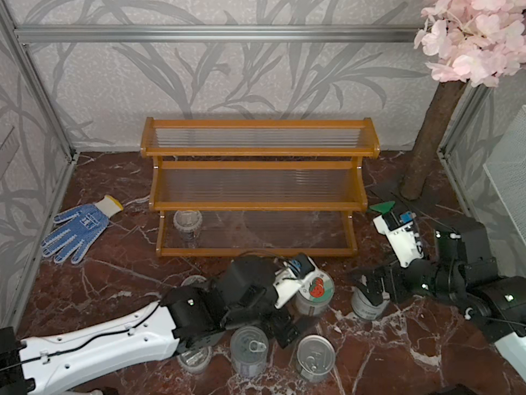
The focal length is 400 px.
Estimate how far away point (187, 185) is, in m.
1.141
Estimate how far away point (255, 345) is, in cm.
78.3
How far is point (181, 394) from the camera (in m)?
0.799
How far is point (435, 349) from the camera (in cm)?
85.4
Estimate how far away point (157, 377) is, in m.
0.823
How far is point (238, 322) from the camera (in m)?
0.603
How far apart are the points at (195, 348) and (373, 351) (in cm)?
48.0
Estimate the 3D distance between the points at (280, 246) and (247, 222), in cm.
11.3
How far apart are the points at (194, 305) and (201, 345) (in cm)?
5.6
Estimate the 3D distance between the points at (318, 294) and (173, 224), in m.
0.375
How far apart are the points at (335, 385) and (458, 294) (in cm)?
39.5
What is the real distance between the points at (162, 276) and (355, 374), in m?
0.480
